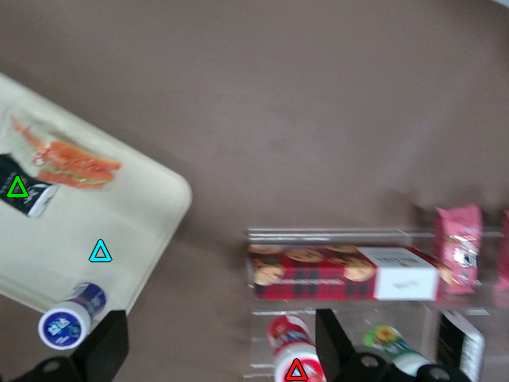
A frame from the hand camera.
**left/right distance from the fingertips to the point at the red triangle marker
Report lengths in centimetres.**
right: 6.1cm

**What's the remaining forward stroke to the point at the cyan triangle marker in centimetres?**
29.7cm

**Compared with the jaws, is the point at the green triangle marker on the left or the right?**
left

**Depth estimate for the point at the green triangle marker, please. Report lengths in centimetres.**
40.9cm

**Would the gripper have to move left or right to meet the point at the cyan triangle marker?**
left

